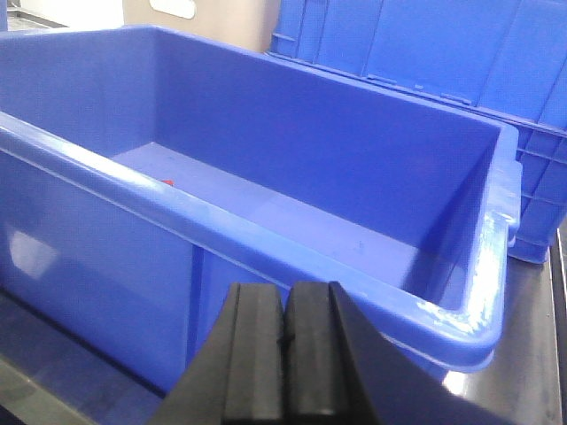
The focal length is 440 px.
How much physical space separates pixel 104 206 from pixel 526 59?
443 millimetres

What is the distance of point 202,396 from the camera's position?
0.236 feet

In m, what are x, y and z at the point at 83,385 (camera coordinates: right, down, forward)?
(-0.132, 0.123, 0.293)

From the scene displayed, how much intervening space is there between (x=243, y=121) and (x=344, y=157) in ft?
0.474

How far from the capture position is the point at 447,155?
18.55 inches

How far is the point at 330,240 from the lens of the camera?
50.8cm

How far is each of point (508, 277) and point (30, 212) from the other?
18.91 inches

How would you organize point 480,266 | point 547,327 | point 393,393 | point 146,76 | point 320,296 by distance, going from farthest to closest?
point 146,76
point 547,327
point 480,266
point 320,296
point 393,393

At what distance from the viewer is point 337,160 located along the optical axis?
0.533 meters

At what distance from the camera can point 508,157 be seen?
0.357m

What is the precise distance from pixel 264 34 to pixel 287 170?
198mm

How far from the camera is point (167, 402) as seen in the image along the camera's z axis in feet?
0.230

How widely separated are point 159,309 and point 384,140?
12.86 inches

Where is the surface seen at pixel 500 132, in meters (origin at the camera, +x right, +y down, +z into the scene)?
(0.204, -0.063, 0.417)

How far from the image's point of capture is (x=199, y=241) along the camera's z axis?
21.0cm

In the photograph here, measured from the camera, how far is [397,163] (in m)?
0.499

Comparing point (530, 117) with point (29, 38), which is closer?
point (29, 38)

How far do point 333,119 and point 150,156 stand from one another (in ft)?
0.895

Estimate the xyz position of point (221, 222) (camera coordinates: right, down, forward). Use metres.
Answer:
(-0.029, 0.011, 0.207)

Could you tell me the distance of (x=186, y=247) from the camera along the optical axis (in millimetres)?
231

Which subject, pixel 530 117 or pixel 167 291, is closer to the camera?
pixel 167 291

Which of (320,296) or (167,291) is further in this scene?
(167,291)

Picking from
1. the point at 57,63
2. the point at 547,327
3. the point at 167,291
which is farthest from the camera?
the point at 57,63
